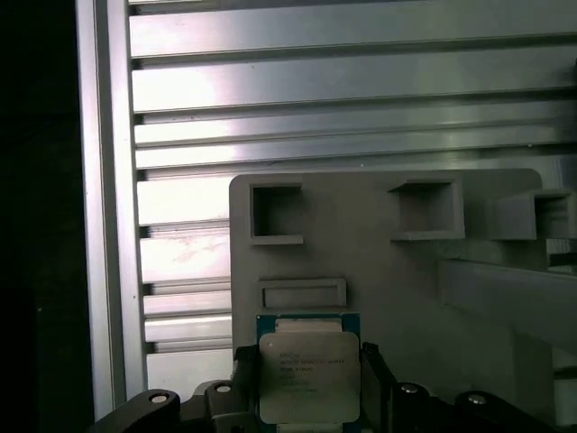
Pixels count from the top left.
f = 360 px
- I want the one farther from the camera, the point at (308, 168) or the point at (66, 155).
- The point at (66, 155)
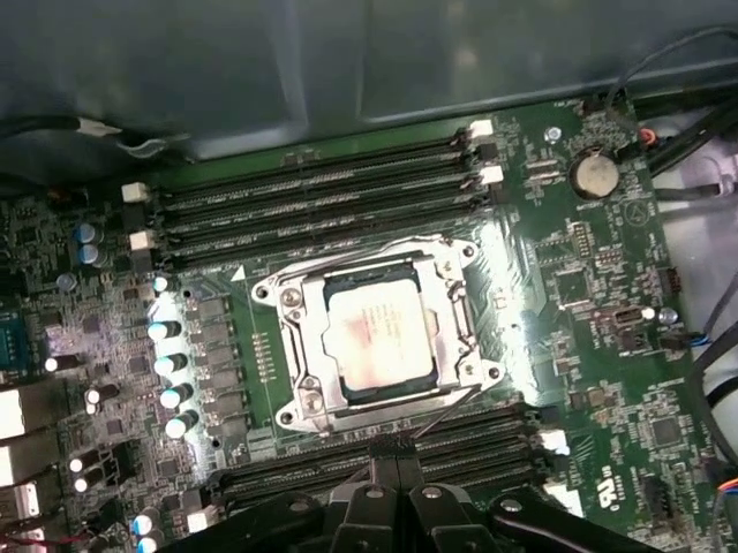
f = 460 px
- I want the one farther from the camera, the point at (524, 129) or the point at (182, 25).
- The point at (524, 129)
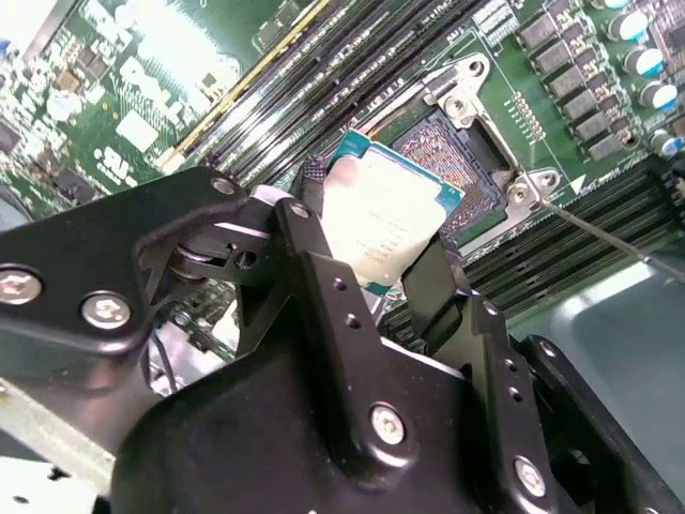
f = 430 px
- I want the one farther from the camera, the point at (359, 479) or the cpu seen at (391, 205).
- The cpu seen at (391, 205)
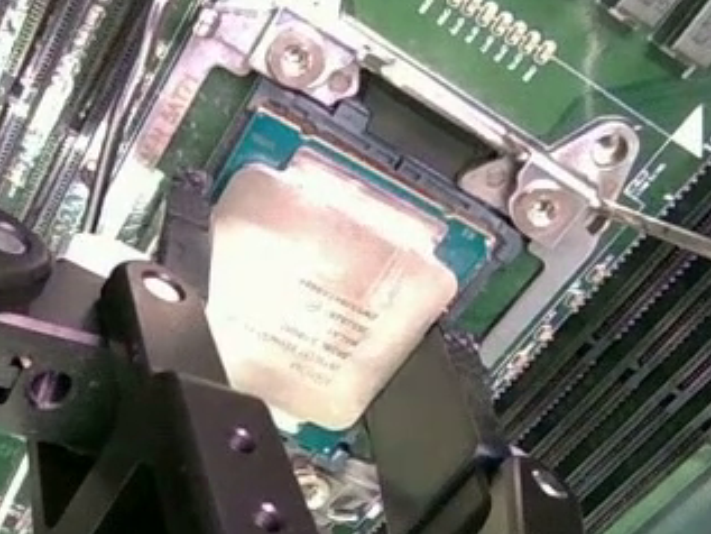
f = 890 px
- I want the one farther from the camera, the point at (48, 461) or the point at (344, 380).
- The point at (344, 380)
